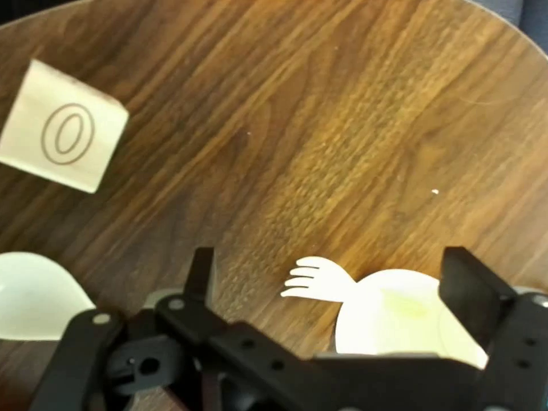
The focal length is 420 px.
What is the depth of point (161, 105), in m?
0.174
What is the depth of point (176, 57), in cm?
17.0
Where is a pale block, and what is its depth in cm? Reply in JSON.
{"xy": [61, 128], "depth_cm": 13.1}
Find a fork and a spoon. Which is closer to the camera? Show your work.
Fork: pixel (331, 285), depth ≈ 26.5 cm
Spoon: pixel (17, 297), depth ≈ 16.5 cm
Depths: 16.5 < 26.5
Closer to the camera: spoon
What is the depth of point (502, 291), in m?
0.126
